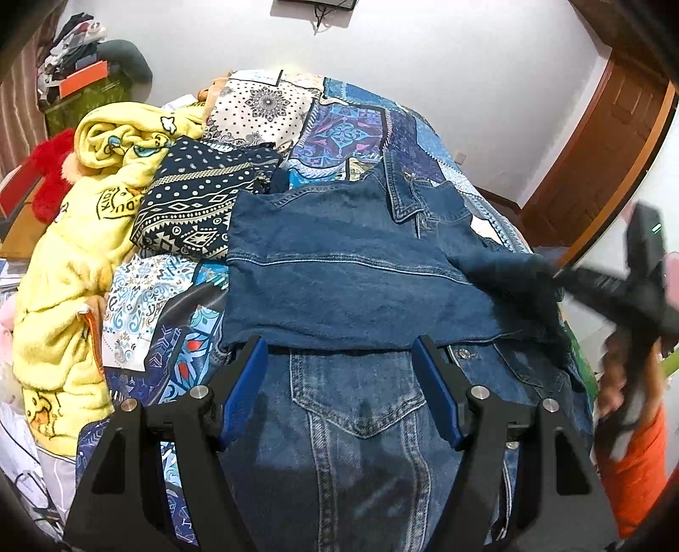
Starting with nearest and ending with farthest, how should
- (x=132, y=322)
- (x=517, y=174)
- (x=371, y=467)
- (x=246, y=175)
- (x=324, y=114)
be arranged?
1. (x=371, y=467)
2. (x=132, y=322)
3. (x=246, y=175)
4. (x=324, y=114)
5. (x=517, y=174)

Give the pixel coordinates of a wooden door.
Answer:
(594, 161)

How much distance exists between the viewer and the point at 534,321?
0.859 ft

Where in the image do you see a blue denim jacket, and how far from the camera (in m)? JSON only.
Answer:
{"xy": [348, 272], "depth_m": 0.269}

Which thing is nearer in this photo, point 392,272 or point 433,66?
point 392,272

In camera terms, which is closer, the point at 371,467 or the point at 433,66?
the point at 371,467

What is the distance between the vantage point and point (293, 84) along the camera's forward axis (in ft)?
1.808

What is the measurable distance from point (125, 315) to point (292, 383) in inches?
8.61

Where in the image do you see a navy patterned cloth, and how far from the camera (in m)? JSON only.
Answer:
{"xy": [200, 204], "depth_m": 0.310}

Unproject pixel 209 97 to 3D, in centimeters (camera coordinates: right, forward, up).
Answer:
(-29.5, 42.8, 40.1)

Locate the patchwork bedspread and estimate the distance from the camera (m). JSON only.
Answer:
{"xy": [340, 128], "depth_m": 0.541}

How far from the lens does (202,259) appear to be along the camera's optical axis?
297 mm

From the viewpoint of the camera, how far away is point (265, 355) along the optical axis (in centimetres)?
10.7

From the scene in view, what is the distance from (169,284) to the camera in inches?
10.41

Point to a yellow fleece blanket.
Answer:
[72, 263]

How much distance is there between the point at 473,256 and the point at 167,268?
1.283ft

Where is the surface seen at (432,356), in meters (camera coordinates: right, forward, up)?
(0.036, 0.094, -0.032)

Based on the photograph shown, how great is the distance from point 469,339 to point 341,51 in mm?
1509

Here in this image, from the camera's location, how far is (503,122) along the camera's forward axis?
1371 mm

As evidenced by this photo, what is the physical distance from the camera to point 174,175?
30.7 cm

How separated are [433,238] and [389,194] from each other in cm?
8.9

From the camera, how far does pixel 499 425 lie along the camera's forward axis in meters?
0.056
